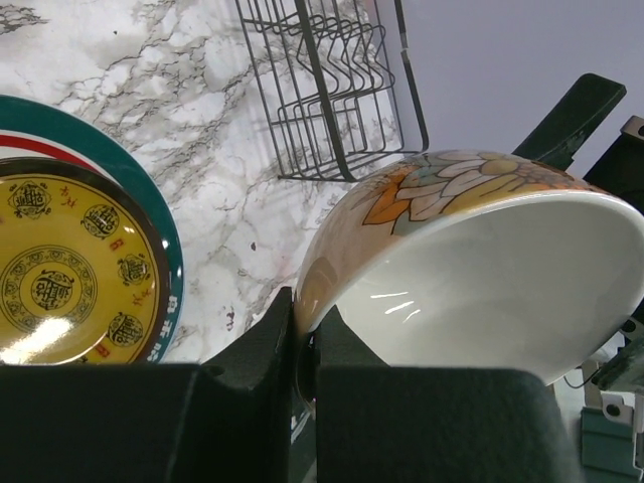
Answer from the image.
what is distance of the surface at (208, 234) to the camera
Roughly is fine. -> approximately 0.39 metres
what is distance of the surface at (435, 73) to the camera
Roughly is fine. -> approximately 0.70 metres
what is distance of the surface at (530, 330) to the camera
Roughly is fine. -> approximately 0.16 metres
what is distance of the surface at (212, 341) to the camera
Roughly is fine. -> approximately 0.39 metres
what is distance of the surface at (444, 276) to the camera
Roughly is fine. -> approximately 0.17 metres
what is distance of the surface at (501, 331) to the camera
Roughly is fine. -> approximately 0.16 metres
